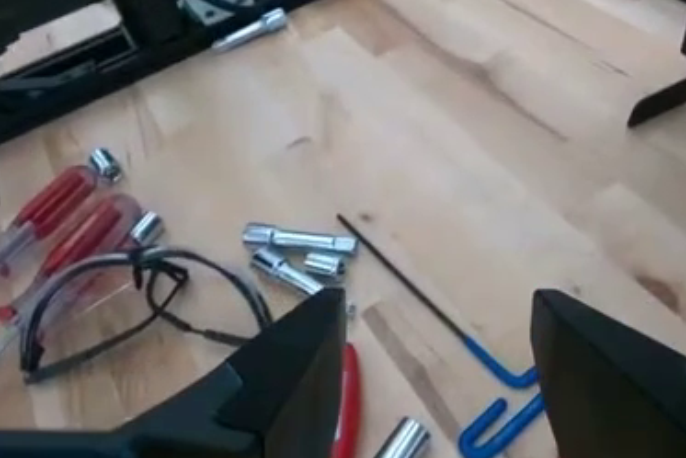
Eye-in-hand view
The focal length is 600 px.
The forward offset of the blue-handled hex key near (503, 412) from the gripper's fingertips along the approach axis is 5.2 in.
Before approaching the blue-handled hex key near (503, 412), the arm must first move 1.8 in to the right and 5.3 in down.
